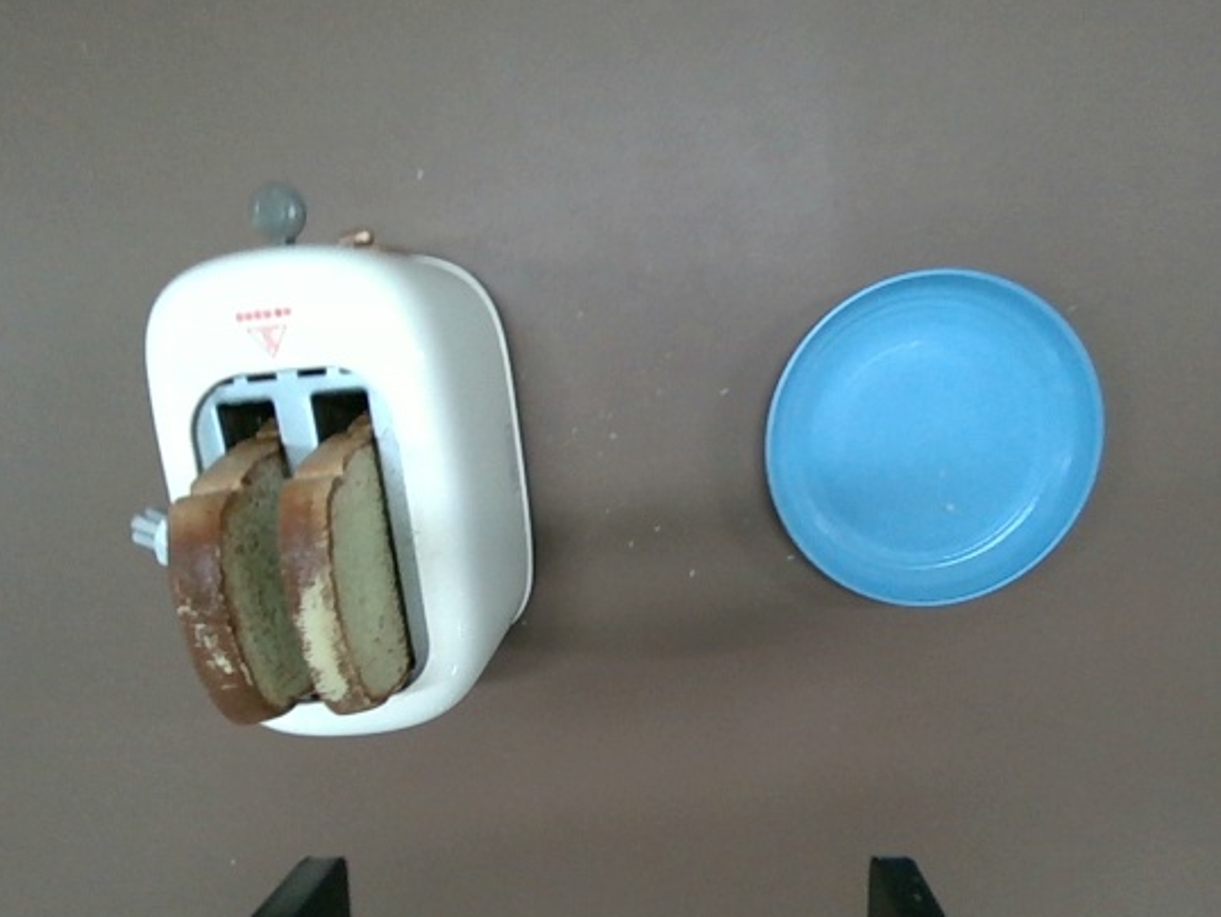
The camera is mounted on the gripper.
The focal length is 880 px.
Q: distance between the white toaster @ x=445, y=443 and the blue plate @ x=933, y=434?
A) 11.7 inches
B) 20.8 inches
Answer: A
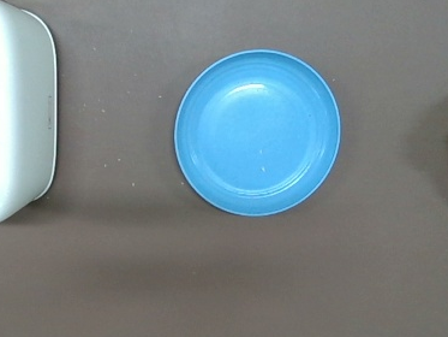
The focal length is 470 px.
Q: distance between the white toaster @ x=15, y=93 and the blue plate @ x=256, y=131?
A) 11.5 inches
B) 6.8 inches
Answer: A
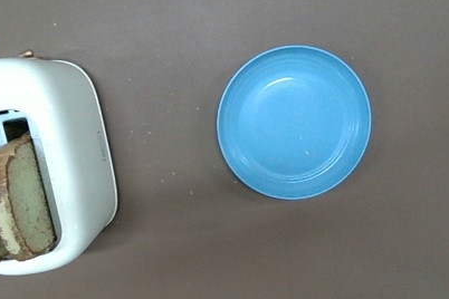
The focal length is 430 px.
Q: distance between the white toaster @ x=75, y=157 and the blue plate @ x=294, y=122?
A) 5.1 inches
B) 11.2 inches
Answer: B
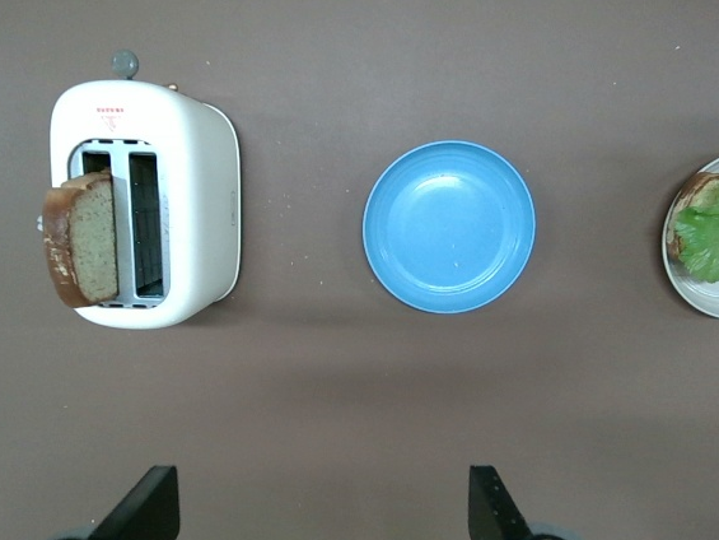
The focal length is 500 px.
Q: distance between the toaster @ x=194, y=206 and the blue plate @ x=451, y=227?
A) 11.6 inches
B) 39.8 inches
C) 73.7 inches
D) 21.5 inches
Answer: A
